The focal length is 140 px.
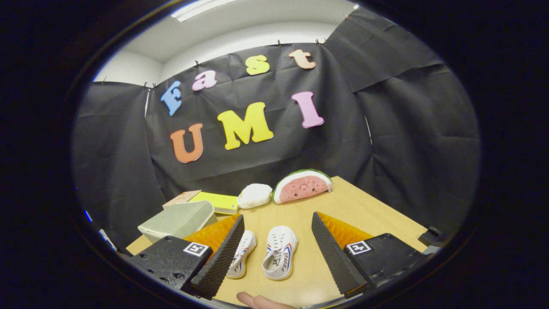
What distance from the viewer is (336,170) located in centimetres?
94.8

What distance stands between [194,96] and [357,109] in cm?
125.8

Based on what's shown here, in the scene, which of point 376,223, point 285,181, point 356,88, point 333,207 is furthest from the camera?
point 356,88

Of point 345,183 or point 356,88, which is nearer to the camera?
point 345,183

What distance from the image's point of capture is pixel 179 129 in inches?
33.66

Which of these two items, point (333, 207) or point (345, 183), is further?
point (345, 183)

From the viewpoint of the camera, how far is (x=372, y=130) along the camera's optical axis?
831mm

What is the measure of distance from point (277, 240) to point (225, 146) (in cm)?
77.3

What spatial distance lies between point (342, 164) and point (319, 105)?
20.15 inches

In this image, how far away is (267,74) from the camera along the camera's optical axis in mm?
841

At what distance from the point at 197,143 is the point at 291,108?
0.72 m

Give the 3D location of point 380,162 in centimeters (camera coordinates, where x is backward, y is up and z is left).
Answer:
(-84.4, -3.2, -77.4)

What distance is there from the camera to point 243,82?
840 mm

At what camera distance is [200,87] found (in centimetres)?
81.9

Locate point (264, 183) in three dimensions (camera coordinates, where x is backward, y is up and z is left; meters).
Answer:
(-0.936, -0.198, 0.095)

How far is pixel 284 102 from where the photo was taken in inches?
34.71

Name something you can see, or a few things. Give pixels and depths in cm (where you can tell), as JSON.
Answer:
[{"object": "watermelon-slice plush", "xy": [302, 186], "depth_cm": 61.9}, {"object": "tan card", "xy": [182, 198], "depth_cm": 58.2}, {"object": "grey-green storage box", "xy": [178, 221]}, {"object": "wooden table", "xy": [369, 210], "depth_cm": 36.0}]

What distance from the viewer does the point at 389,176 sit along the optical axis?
2.537ft
